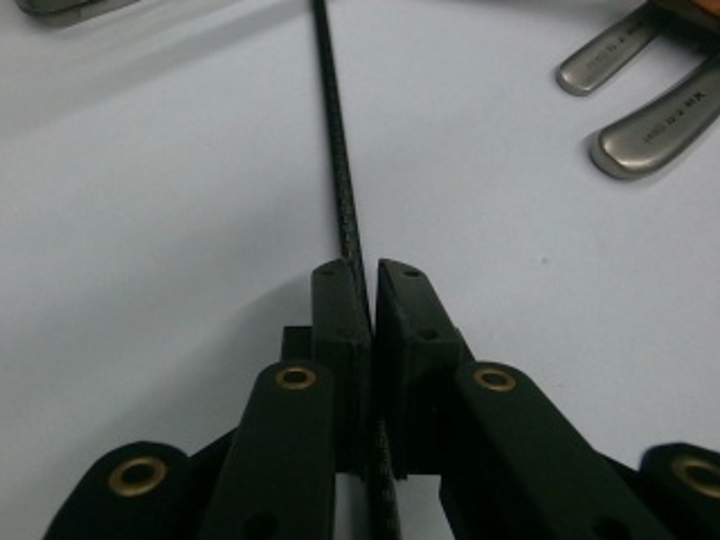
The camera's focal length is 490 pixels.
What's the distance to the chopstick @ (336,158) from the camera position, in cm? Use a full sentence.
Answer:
The chopstick @ (336,158) lies at roughly 13.4 centimeters from the camera.
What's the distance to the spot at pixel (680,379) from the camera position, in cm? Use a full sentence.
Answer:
The spot at pixel (680,379) lies at roughly 12.3 centimeters from the camera.
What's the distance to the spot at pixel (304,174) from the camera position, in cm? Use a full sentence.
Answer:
The spot at pixel (304,174) lies at roughly 13.2 centimeters from the camera.
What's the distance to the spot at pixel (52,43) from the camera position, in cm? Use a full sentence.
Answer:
The spot at pixel (52,43) lies at roughly 13.8 centimeters from the camera.
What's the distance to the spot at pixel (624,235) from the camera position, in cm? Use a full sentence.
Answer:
The spot at pixel (624,235) lies at roughly 13.7 centimeters from the camera.
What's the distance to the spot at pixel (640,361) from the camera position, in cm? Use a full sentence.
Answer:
The spot at pixel (640,361) lies at roughly 12.3 centimeters from the camera.
